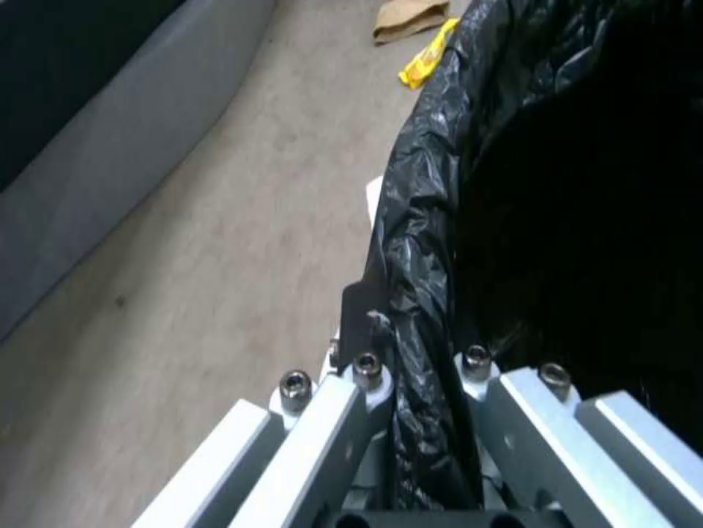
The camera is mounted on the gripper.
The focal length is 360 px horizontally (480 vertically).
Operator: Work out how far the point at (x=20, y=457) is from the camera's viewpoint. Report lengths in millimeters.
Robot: 495 millimeters
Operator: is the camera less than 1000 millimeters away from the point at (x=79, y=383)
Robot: yes
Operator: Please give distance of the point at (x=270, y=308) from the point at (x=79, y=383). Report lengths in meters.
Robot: 0.298 meters
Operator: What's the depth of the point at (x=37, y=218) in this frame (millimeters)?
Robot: 567 millimeters
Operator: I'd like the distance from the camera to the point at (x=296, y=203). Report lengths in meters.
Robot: 0.665 meters
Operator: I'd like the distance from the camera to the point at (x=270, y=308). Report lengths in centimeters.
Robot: 56.2 centimeters
